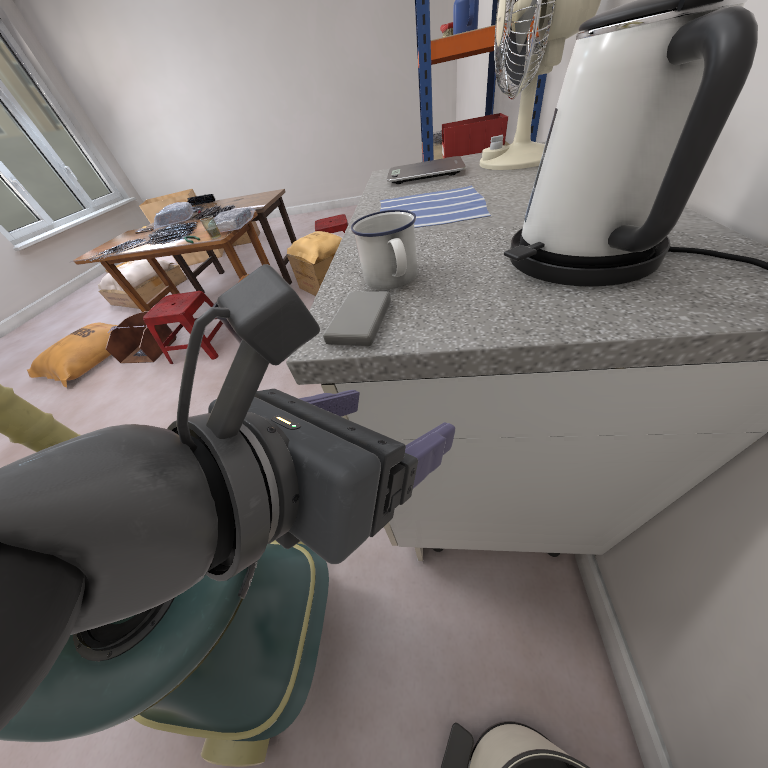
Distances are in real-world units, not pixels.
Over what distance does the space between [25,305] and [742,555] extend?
4813 millimetres

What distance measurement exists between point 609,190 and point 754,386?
26.2cm

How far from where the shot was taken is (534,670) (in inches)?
29.06

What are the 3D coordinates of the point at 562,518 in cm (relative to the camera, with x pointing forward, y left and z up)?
(60.9, -37.1, -27.9)

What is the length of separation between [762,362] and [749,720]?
52.3 centimetres

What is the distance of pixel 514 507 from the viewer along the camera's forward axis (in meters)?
0.587

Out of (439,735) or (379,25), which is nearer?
(439,735)

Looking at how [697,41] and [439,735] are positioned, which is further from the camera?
[439,735]

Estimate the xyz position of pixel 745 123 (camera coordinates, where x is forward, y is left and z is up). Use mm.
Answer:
(376, -464, 334)

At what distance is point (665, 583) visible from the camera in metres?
0.551

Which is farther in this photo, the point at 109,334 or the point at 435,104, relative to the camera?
the point at 435,104

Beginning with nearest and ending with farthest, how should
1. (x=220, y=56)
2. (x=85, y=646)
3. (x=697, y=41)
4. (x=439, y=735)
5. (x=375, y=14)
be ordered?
(x=697, y=41), (x=85, y=646), (x=439, y=735), (x=375, y=14), (x=220, y=56)

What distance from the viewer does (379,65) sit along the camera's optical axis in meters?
3.022

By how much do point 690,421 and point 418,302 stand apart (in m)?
0.369

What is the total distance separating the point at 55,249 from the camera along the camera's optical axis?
10.261ft

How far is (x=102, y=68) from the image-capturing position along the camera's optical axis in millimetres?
3193

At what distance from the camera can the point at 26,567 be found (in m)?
0.070

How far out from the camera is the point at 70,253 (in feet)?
10.688

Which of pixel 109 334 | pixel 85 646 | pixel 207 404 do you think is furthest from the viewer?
pixel 109 334

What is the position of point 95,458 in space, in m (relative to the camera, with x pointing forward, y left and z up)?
(0.084, 0.082, -0.021)

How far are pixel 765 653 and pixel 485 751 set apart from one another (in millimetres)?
507

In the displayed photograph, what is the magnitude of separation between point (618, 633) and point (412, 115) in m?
4.430

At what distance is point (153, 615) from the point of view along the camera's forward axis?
1.257 feet
